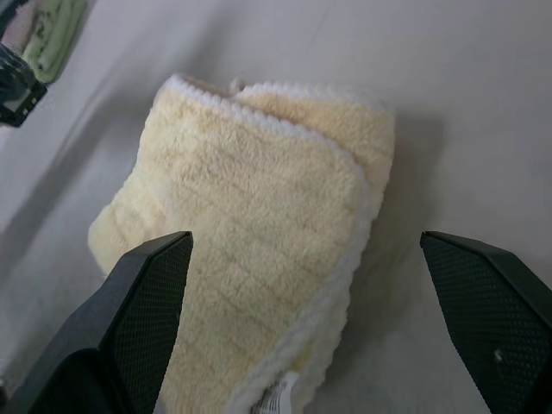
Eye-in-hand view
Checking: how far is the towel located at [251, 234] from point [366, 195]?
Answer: ~4.5 cm
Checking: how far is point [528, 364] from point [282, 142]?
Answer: ~10.5 cm
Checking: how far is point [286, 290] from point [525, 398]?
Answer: ~6.9 cm
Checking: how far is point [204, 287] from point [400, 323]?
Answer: ~7.3 cm
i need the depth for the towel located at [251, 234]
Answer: ~13.1 cm
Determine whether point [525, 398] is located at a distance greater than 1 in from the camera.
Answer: Yep
